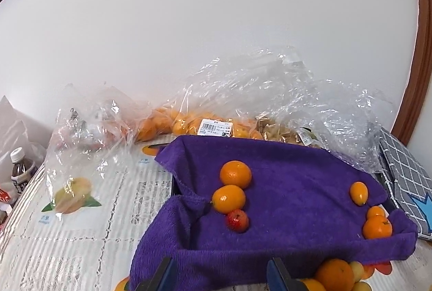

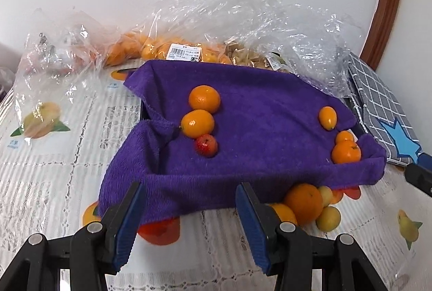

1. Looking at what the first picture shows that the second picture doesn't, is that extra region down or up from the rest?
Up.
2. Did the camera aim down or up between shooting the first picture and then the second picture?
Down.
